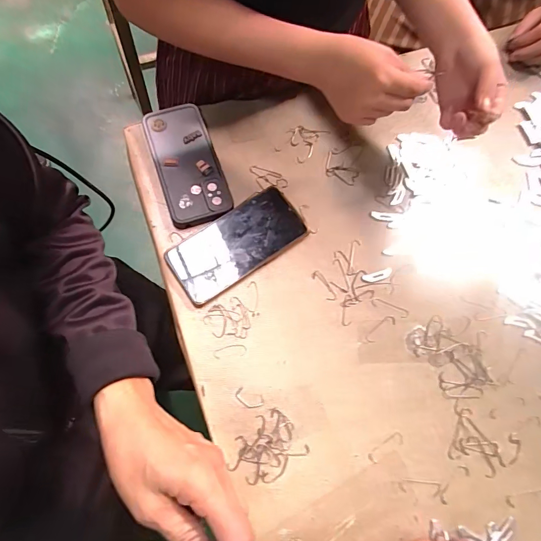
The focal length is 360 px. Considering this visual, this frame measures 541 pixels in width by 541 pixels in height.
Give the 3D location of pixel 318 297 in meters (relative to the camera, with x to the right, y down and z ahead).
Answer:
(0.056, 0.030, 0.441)

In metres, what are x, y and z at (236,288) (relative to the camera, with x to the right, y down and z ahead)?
(-0.041, 0.020, 0.429)

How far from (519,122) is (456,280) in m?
0.282

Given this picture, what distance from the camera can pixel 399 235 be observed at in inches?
18.74

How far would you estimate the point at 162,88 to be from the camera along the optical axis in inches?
19.97

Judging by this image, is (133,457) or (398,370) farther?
(398,370)

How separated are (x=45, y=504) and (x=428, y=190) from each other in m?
0.596

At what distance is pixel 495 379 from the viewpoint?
0.442 metres

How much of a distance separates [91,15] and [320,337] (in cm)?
175.0

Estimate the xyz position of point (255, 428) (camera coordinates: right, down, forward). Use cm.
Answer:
(-1.8, 16.4, 39.2)

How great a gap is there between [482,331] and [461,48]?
12.55 inches

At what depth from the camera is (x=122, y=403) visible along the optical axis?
0.253m

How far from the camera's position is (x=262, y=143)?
1.604ft

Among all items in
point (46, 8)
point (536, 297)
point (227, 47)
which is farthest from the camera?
point (46, 8)

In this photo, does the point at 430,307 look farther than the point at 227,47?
Yes

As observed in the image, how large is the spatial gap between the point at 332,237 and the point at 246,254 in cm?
11.3

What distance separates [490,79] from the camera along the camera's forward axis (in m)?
0.386

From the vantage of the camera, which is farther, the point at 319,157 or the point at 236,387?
the point at 319,157

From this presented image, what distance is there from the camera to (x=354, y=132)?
50.5 centimetres

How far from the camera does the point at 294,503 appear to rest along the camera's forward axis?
1.242 feet

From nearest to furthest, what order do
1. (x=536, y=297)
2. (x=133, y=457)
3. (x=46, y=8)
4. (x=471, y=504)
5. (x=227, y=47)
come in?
(x=133, y=457) < (x=227, y=47) < (x=471, y=504) < (x=536, y=297) < (x=46, y=8)

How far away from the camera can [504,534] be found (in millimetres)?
399

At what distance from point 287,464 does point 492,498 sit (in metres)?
0.210
